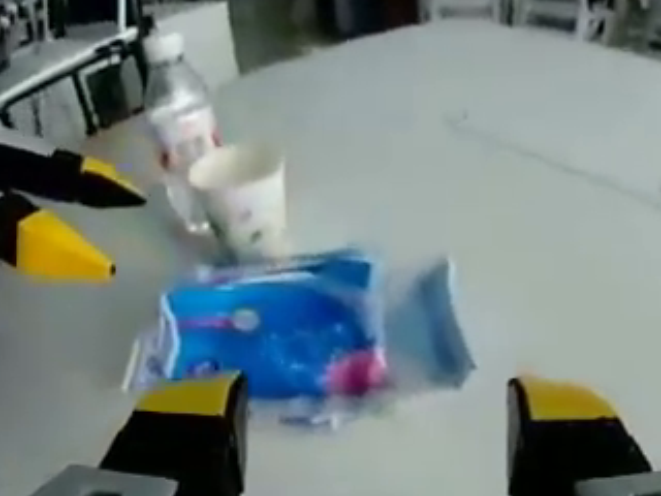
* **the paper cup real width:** 61 mm
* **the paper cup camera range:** 299 mm
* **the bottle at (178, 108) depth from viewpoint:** 318 mm
